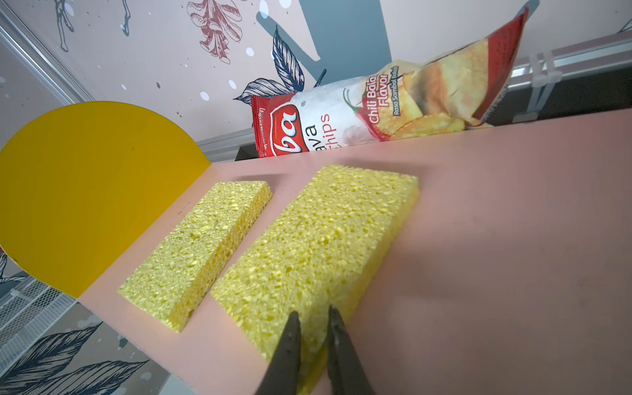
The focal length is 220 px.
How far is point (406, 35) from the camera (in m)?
0.237
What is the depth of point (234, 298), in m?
0.124
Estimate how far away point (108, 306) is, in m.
0.189
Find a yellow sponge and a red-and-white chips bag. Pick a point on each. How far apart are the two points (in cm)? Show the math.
Yellow sponge: pixel (168, 285), depth ≈ 15.4 cm
Red-and-white chips bag: pixel (439, 96), depth ≈ 16.1 cm
Difference in the image plane ≈ 23.0 cm
Depth difference = 16.1 - 15.4 = 0.7 cm
Total distance = √(difference in the image plane² + depth difference²) = √(23.0² + 0.7²) = 23.0 cm
